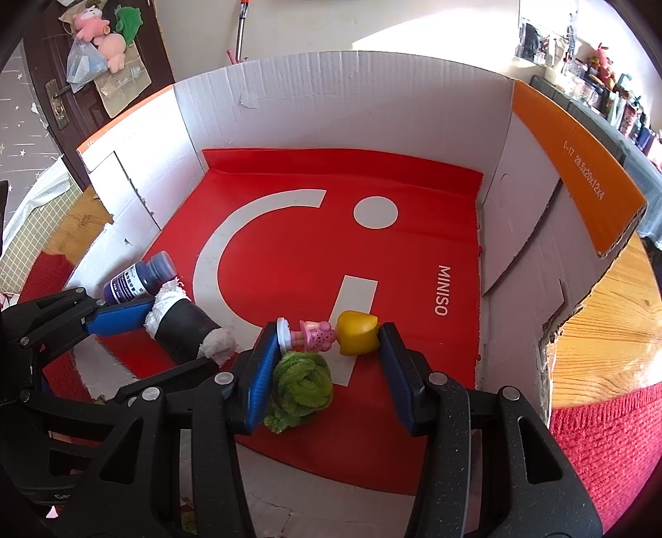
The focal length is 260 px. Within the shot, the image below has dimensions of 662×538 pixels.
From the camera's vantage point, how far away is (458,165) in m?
0.16

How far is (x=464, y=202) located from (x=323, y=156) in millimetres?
118

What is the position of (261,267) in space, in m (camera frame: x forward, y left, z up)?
(0.165, 0.045, -0.003)

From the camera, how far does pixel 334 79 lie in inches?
5.74

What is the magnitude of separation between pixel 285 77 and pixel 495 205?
0.583 feet

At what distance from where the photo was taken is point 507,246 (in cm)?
11.9

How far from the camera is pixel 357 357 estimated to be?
122mm

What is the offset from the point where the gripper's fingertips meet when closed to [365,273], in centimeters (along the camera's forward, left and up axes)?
(2.6, -2.1, 3.1)

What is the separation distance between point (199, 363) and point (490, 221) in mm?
196

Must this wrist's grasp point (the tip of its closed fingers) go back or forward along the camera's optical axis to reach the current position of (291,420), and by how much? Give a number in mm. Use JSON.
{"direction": "back", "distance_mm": 37}

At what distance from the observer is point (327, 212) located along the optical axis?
18.8 centimetres

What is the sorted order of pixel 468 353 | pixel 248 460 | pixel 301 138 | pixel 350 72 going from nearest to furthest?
pixel 248 460 < pixel 468 353 < pixel 350 72 < pixel 301 138

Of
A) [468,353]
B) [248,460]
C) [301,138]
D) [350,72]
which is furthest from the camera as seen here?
[301,138]

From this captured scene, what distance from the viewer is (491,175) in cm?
15.4

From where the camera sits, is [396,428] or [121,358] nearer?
[396,428]

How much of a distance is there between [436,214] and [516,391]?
0.14 meters

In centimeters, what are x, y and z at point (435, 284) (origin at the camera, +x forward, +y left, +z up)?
(14.4, -6.3, -1.3)

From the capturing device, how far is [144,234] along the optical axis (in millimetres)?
188

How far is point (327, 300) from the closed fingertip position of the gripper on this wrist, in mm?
24

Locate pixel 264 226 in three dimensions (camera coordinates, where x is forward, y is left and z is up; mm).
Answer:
(186, 49, 28)

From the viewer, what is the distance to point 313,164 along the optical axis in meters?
0.20

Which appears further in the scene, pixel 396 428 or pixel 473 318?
pixel 473 318

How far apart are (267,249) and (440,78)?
0.17 m

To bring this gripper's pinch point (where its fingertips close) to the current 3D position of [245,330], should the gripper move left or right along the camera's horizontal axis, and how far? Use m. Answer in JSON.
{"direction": "left", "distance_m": 0.049}

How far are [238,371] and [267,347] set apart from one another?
0.68 inches

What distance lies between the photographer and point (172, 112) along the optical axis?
17.5 cm

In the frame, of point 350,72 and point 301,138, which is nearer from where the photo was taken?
point 350,72
